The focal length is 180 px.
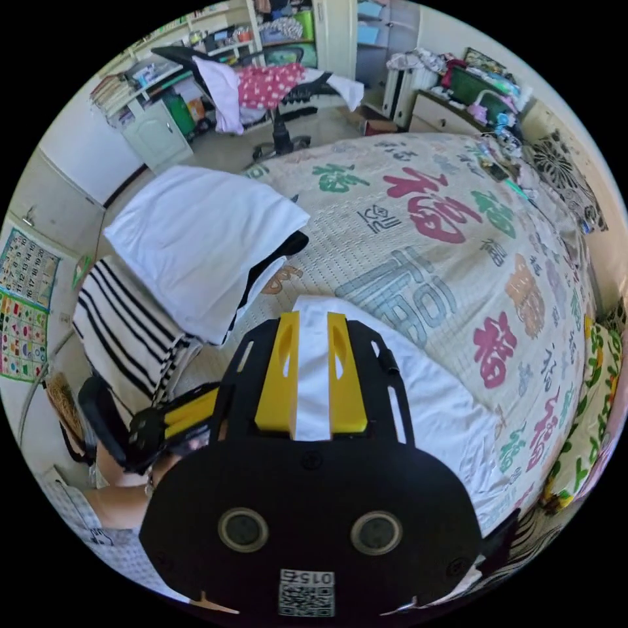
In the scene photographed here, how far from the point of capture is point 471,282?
0.212m

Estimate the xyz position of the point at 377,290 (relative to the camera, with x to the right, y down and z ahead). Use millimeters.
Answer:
(85, -35, 226)

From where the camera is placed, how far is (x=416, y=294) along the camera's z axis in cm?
22.1

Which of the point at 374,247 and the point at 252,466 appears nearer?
the point at 252,466

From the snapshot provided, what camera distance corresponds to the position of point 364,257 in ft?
0.780

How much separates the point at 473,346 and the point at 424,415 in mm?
121

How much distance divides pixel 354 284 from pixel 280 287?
0.096 meters

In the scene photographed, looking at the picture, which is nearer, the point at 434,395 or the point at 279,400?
the point at 279,400

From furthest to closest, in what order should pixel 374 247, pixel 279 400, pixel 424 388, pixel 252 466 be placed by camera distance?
pixel 374 247 > pixel 424 388 > pixel 279 400 > pixel 252 466

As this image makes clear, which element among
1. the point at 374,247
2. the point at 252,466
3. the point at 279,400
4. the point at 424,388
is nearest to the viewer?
the point at 252,466

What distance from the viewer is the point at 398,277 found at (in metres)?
0.227

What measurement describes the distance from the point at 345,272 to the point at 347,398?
193 mm

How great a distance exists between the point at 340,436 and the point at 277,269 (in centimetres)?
21.0

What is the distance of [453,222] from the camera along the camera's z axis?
249 millimetres

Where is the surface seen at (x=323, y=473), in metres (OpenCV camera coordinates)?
(0.003, 0.044, 0.040)

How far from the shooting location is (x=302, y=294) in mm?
231

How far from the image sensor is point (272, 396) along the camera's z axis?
67mm

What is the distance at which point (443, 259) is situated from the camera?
0.230m

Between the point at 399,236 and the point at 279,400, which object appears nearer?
the point at 279,400

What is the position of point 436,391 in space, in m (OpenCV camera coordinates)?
(0.158, 0.095, 0.190)

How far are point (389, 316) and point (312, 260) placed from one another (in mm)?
125

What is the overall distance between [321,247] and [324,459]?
9.67 inches

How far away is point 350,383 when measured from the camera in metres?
0.072
